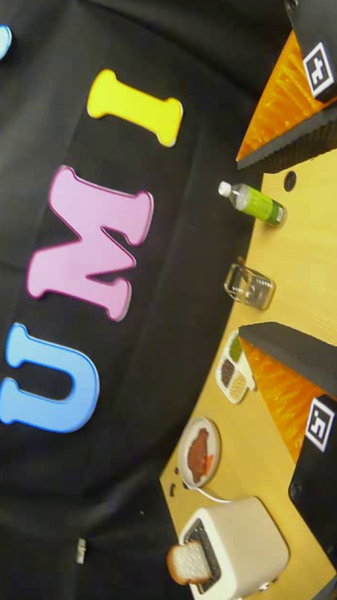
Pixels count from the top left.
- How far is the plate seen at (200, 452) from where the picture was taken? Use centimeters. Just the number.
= 81.7
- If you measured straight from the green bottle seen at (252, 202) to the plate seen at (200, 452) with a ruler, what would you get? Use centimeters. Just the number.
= 66.2
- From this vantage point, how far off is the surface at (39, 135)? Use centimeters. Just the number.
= 66.6
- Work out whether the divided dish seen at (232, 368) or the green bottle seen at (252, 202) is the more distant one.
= divided dish
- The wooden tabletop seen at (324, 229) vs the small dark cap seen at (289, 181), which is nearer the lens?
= wooden tabletop
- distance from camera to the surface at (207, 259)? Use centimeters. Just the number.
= 87.6
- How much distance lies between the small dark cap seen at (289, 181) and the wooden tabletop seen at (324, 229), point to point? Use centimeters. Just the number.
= 18.5
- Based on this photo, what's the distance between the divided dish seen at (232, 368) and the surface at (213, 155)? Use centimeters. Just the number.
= 58.0
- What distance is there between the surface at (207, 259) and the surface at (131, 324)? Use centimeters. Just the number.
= 30.2
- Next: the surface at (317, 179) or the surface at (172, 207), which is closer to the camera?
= surface at (317, 179)
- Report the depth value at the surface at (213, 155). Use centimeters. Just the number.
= 82.4
